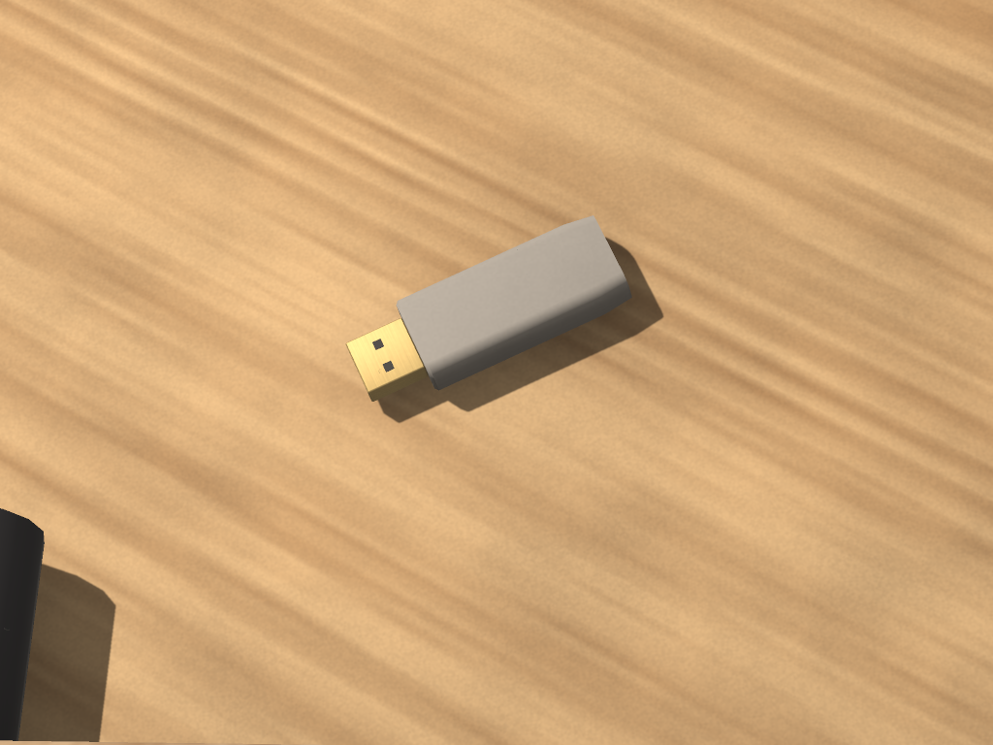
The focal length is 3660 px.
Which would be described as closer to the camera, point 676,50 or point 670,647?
point 670,647

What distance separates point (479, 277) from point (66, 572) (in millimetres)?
97

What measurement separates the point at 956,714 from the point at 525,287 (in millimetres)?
117

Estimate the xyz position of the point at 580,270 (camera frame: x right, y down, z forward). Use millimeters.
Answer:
(16, -20, 699)

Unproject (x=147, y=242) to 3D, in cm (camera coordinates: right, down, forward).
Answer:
(-6.9, -2.6, 72.8)

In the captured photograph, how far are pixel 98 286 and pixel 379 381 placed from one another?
0.065 metres

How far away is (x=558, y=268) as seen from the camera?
0.700 m

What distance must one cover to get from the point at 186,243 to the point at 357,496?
67 mm

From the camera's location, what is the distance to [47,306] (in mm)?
725

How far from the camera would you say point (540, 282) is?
2.294 ft

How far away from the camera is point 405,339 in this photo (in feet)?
2.301

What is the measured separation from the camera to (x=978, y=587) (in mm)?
668

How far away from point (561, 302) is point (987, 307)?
0.081 m

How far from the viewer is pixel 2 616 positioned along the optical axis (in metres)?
0.674

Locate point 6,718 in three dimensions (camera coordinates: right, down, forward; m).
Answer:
(-0.090, 0.063, 0.669)

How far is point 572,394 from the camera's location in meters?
0.698

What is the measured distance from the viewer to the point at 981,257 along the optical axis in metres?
0.697

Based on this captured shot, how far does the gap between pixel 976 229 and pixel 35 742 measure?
0.664ft

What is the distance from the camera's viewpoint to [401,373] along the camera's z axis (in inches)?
27.49
